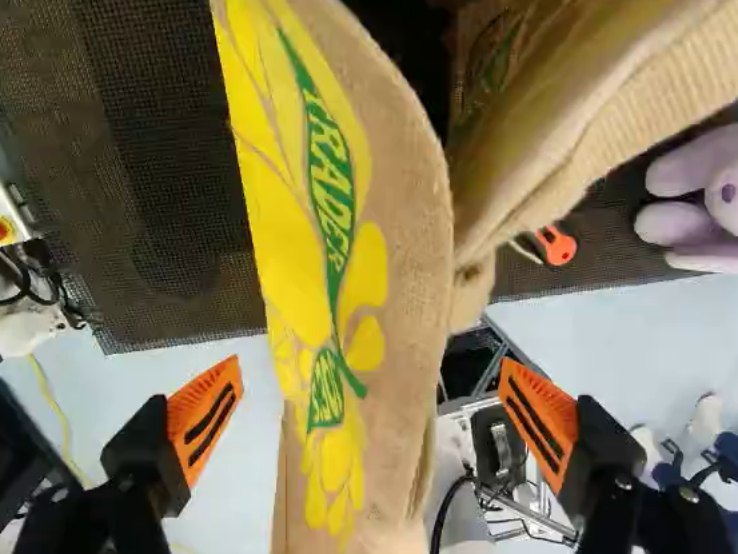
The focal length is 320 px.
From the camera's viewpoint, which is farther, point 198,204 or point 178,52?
point 198,204

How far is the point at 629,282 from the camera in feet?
1.528

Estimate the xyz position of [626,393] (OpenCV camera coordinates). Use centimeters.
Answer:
(122.4, 55.2, 145.5)

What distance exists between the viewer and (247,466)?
1.382 meters

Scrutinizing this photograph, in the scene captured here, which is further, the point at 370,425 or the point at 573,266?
the point at 573,266

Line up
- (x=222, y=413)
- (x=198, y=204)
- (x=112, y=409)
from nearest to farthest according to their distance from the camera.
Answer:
1. (x=222, y=413)
2. (x=198, y=204)
3. (x=112, y=409)

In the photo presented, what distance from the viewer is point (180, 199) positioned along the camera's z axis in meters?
0.351

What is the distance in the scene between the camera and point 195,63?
0.309 metres

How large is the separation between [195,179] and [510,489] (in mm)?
963

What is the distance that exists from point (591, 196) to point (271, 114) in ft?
1.377

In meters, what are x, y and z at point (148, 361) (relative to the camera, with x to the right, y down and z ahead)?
(-0.820, 0.313, 1.153)

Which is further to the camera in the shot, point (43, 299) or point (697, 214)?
point (43, 299)

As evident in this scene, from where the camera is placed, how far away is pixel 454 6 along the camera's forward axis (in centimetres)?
28.8

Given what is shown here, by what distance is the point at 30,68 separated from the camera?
29.4 centimetres

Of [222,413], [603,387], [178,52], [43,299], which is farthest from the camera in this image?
[603,387]

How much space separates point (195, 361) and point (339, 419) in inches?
46.76

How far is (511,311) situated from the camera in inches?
48.13

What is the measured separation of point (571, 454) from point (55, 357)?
5.219ft

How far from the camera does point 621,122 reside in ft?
0.313

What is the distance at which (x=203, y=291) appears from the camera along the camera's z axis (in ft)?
1.283

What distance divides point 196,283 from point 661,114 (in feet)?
1.381

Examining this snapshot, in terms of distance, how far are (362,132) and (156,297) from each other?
1.267 feet

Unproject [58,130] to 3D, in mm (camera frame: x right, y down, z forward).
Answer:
(-309, -146, 315)
